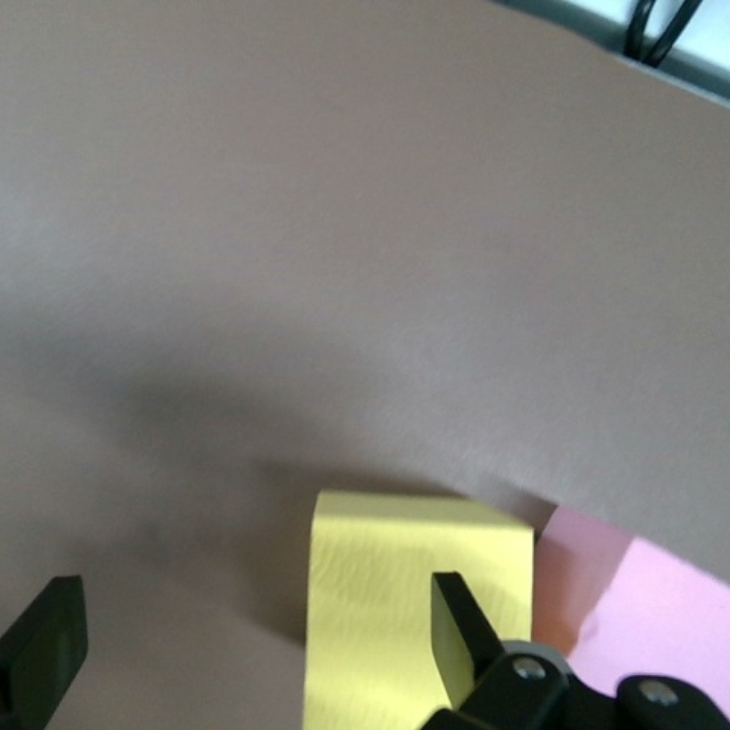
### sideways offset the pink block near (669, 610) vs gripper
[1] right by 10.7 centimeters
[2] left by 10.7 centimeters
[1] right by 10.7 centimeters

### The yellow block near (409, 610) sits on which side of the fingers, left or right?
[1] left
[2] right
[2] right

